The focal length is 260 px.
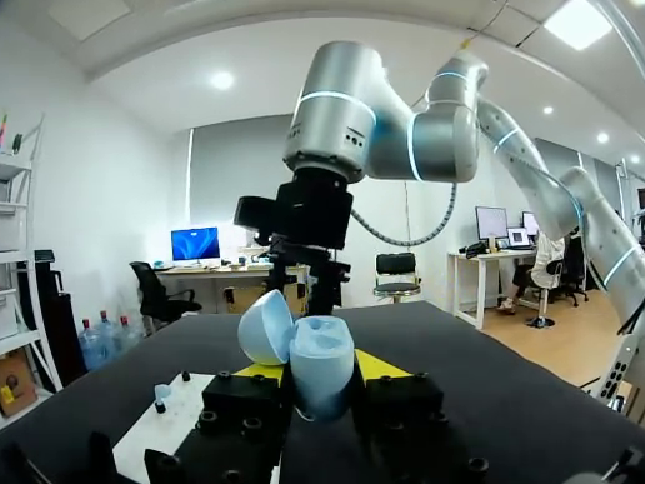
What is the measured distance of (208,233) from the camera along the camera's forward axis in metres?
2.785

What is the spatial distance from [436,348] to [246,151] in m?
3.035

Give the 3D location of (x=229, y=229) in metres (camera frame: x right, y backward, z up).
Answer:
(-1.075, -2.917, 0.150)

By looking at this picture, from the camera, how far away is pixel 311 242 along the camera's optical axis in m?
0.253

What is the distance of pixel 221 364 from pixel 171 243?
9.399ft

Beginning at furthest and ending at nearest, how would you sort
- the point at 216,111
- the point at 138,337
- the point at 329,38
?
the point at 216,111 → the point at 329,38 → the point at 138,337

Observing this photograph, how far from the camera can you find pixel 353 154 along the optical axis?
0.258 meters

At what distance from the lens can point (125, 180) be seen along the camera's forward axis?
6.787ft

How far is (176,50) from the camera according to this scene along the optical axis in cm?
143.1

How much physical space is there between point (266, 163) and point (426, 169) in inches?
111.96

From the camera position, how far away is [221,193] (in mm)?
2919

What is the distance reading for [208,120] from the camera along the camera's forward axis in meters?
2.752

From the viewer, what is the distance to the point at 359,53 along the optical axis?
0.259 m

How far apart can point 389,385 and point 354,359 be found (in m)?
0.030

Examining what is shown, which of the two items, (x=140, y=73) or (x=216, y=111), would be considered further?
(x=216, y=111)

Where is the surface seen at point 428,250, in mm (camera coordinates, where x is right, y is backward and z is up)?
(1144, -2697, -88)

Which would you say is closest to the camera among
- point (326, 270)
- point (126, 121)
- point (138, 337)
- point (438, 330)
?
point (326, 270)

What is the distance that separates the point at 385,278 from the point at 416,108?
2.070m

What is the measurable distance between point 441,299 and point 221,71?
3.136m

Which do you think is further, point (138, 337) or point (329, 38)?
point (329, 38)

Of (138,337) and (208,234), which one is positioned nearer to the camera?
(138,337)

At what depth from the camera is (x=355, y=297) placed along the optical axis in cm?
281.1

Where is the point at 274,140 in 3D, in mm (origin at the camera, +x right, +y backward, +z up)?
(-564, -2918, 1199)
